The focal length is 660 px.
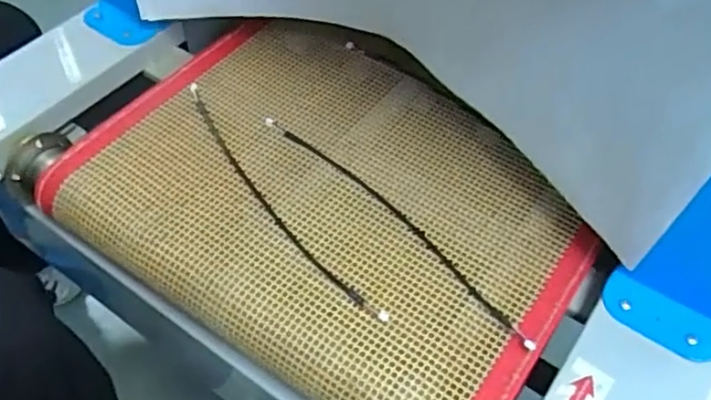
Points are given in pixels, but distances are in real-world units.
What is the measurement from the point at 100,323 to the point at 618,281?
896 mm

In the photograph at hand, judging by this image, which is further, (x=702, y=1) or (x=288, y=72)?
(x=288, y=72)

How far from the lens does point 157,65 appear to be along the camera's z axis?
0.631 metres

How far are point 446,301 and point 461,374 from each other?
54mm

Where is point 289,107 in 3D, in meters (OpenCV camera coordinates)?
(-0.058, -0.081, 0.575)

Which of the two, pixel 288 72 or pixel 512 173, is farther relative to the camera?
pixel 288 72

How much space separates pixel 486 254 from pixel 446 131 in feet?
0.400

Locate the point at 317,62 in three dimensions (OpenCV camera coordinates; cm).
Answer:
(-3.6, -12.9, 61.7)

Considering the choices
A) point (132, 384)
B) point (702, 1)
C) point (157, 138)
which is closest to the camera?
point (702, 1)

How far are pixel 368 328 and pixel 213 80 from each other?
28.3 cm

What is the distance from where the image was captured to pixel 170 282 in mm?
486

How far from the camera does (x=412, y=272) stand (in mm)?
476

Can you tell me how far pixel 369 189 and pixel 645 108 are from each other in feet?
0.692

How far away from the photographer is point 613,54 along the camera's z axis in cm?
38.4

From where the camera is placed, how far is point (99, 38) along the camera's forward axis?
2.034ft

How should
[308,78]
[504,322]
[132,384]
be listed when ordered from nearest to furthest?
1. [504,322]
2. [308,78]
3. [132,384]

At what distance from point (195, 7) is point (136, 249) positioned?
0.725ft

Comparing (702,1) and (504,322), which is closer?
(702,1)

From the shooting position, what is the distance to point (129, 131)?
0.550 m

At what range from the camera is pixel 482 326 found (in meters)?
0.443

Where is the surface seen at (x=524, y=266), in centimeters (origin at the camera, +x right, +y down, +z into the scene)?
(12.3, 4.8, 47.8)

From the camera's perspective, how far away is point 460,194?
52.4 cm

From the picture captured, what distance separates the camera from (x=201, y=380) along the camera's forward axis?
1.003 metres
